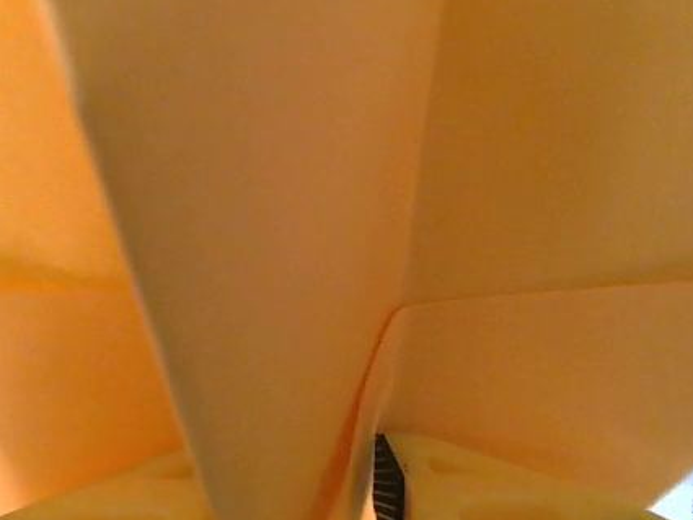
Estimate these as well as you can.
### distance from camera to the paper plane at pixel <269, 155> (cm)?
6.9 centimetres

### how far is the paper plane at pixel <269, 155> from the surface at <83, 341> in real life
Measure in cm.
3.8 centimetres

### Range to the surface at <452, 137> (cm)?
7.9 centimetres

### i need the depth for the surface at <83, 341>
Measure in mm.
84 millimetres

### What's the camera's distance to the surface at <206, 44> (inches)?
2.5 inches

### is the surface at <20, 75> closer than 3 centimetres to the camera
no

